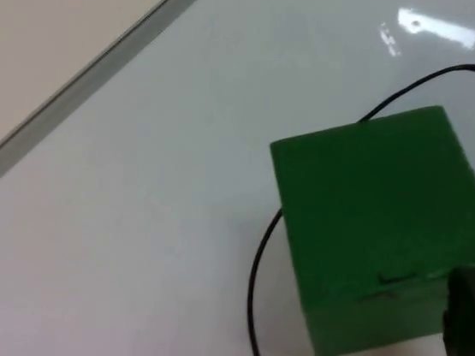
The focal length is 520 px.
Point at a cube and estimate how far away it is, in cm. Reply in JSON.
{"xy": [385, 211], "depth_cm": 13.3}
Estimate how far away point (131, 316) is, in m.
0.18
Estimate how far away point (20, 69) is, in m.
0.27
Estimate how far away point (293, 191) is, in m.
0.14
